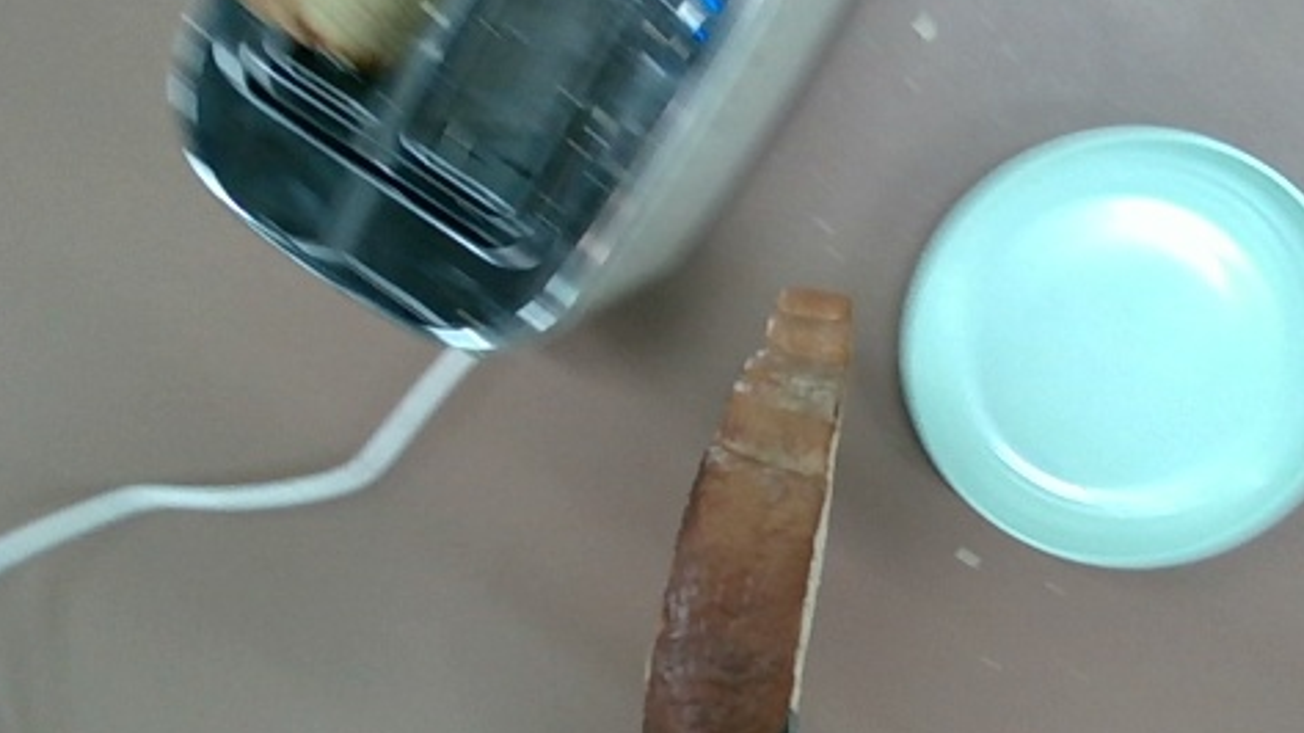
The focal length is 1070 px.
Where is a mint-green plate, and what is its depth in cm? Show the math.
Pixel: (1137, 340)
Endpoints: (1135, 128), (1135, 566)
Apparent size = 566 - 128 = 438 px
True size ≈ 19.9 cm
Depth = focal length · true size / apparent size = 1070 · 19.9 / 438 = 48.6 cm
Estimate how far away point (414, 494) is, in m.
0.56
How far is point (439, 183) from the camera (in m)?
0.34
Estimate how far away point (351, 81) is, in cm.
33.5
